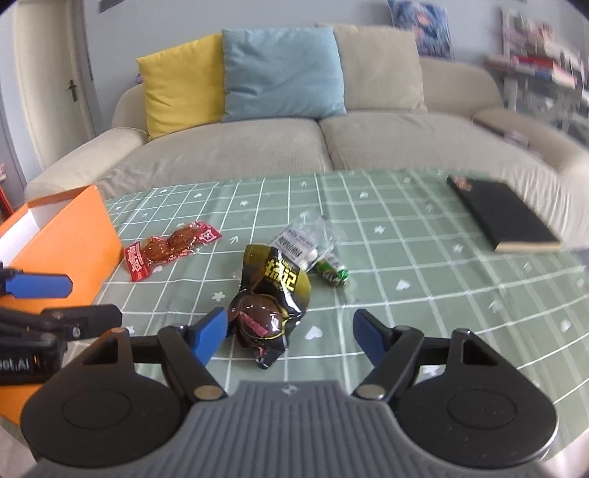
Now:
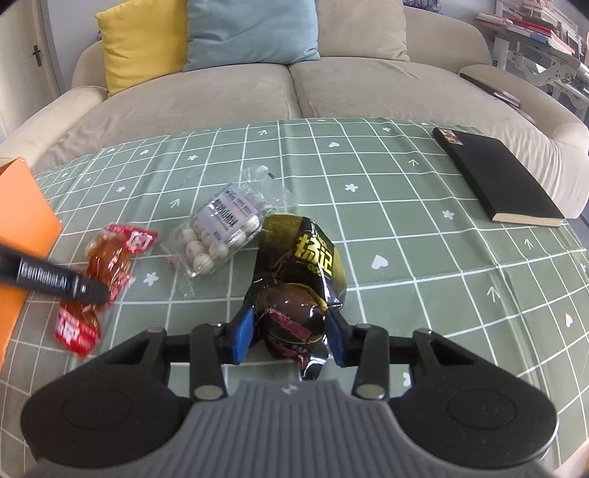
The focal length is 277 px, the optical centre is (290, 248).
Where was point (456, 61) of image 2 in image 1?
[470, 107]
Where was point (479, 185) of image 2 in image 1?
[484, 222]
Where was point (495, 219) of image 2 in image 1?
[498, 249]
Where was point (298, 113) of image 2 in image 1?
[330, 166]
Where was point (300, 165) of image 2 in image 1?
[336, 212]
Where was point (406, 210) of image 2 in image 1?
[424, 246]
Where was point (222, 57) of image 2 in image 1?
[258, 110]
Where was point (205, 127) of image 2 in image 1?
[251, 176]
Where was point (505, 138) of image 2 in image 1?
[514, 179]
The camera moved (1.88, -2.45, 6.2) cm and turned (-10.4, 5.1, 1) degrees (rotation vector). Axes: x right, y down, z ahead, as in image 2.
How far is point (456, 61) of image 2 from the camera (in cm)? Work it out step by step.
Match in image 1: (470, 107)
Lens distortion: too large to triangulate
Depth by eye ≈ 82.2 cm
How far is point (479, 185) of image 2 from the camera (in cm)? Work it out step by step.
Match in image 1: (484, 222)
Lens distortion: too large to triangulate
Depth by eye ≈ 26.1 cm
